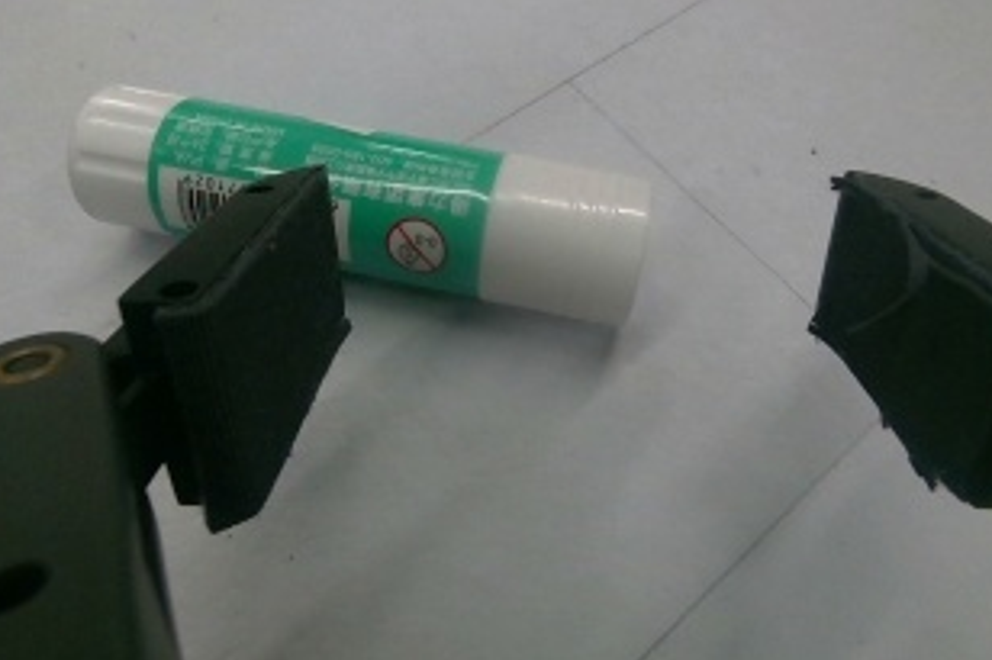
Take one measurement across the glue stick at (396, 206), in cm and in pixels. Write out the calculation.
Physical size ≈ 9.7 cm
Edge pixels: (73, 142), (641, 256)
Size in pixels = √((641 - 73)² + (256 - 142)²) = 579 px
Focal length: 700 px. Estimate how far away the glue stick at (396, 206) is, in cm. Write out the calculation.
Depth = focal length × physical size / size in pixels = 700 × 9.7 / 579 = 11.7 cm
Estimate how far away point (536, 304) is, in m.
0.12
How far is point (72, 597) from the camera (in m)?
0.05
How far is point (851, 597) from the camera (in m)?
0.11
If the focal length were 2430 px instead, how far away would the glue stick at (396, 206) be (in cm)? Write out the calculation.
Depth = focal length × physical size / size in pixels = 2430 × 9.7 / 579 = 40.7 cm
